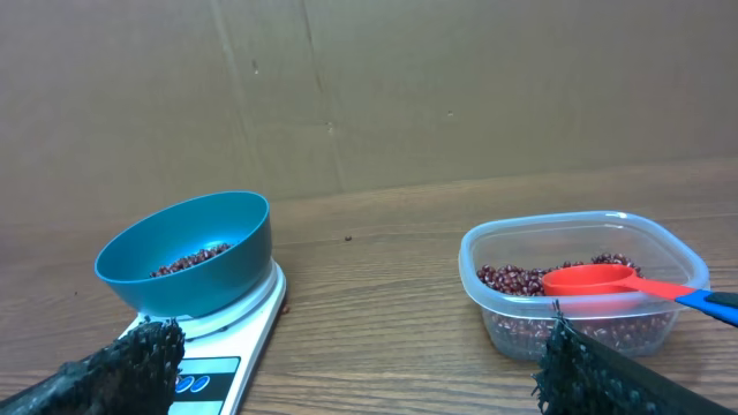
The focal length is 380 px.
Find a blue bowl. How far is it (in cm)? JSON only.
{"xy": [221, 218], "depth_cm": 44.9}
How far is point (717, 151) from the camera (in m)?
0.540
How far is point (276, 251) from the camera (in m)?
0.511
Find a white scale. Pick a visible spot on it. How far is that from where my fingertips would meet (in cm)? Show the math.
Where the fingertips would meet: at (365, 343), depth: about 9.5 cm
White scale: at (226, 336), depth: about 34.1 cm
Forward = object depth - fingertip depth = 34.1 - 9.5 = 24.6 cm
Right of the fingertips: about -12.7 cm
Down from the fingertips: about 8.5 cm
Distance = sqrt(forward^2 + right^2 + down^2) = sqrt(24.6^2 + (-12.7)^2 + 8.5^2) = 29.0 cm
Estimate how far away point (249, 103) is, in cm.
61.3
